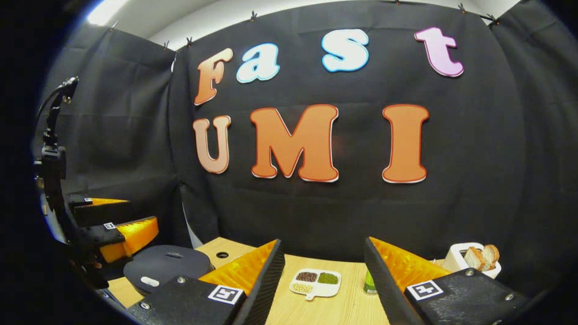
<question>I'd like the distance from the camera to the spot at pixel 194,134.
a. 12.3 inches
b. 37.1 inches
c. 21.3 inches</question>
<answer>b</answer>
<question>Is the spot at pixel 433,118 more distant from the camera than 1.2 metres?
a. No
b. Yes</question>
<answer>a</answer>
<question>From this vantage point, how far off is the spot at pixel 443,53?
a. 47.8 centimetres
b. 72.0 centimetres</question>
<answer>a</answer>
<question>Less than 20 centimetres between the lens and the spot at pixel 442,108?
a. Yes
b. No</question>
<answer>b</answer>
